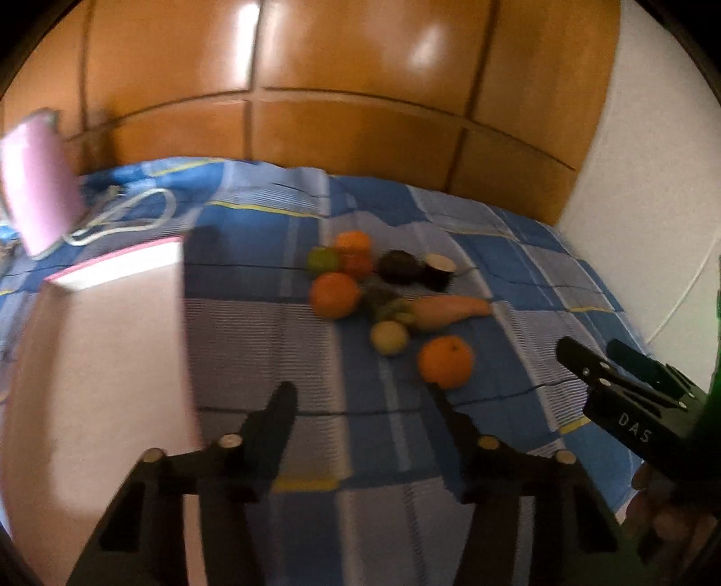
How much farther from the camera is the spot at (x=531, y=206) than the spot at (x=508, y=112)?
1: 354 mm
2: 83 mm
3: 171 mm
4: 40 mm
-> 3
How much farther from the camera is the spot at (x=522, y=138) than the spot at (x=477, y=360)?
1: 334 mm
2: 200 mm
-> 2
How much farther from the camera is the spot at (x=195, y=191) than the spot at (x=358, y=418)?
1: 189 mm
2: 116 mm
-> 1
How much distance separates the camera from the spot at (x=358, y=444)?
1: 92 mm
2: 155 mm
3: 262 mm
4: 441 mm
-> 2
